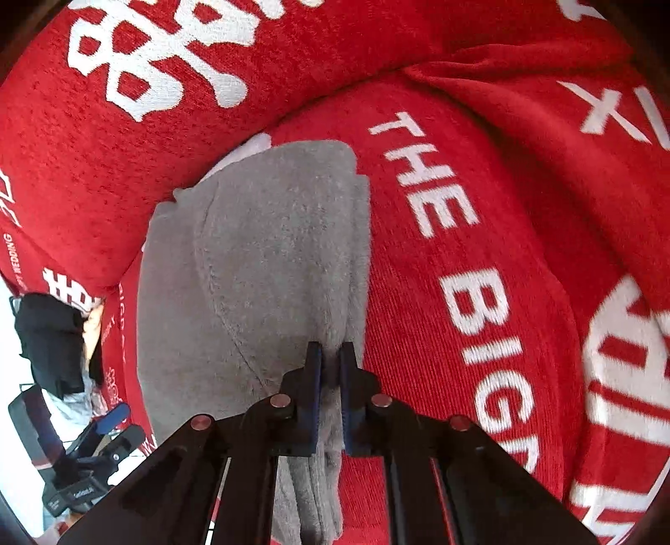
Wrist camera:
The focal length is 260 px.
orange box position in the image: Orange box not visible.
distance camera to the red sofa cover @ (x=482, y=176): 125 millimetres.
